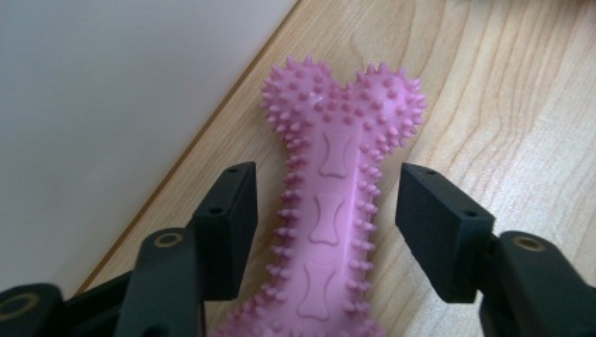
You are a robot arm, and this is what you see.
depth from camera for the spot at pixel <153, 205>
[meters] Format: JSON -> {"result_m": 0.125}
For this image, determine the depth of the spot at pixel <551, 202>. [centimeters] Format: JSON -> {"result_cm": 11.5}
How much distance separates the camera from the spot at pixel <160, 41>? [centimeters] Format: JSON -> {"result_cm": 7.8}
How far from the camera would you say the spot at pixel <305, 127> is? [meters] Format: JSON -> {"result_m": 0.093}
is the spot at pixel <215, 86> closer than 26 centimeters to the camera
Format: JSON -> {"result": true}
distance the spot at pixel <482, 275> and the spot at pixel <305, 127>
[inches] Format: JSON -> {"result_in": 2.3}
